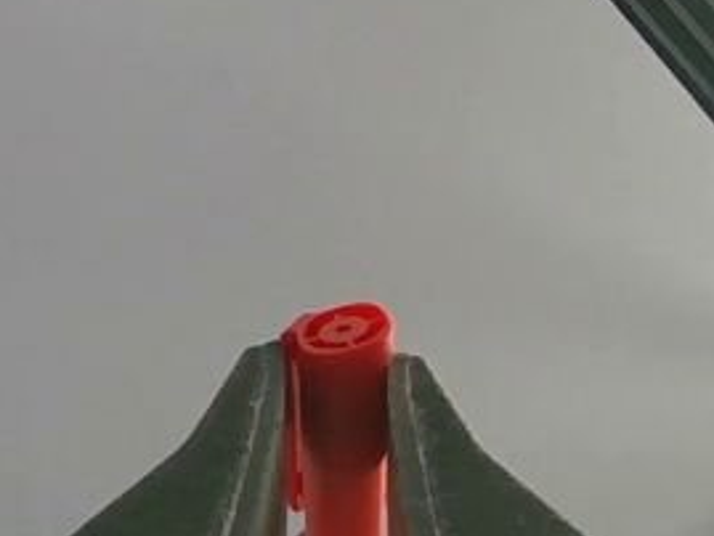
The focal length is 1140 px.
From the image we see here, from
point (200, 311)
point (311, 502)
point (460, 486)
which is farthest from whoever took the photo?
point (200, 311)

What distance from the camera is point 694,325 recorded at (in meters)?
0.929

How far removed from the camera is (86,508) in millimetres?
851

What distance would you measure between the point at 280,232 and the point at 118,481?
224mm

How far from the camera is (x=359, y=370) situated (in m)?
0.137

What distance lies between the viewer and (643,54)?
36.79 inches

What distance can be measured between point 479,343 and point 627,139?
209 mm

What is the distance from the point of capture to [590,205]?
36.37 inches

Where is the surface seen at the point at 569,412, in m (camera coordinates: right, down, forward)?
(0.168, 0.114, 0.910)

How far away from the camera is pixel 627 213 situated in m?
0.928

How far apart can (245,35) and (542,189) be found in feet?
0.875

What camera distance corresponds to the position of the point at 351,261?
2.935 feet

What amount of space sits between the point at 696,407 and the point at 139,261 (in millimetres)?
459

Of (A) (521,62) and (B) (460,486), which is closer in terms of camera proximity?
(B) (460,486)

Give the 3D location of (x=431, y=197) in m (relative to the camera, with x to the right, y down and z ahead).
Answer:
(0.059, -0.057, 0.906)

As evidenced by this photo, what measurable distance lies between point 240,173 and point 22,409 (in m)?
0.241

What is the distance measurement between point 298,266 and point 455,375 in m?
0.149

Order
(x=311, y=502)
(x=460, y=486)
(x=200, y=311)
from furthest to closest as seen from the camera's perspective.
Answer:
(x=200, y=311), (x=311, y=502), (x=460, y=486)

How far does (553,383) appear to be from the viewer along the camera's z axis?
91.0 cm

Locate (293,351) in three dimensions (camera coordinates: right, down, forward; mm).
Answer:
(-8, 10, 139)

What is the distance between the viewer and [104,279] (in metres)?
0.867
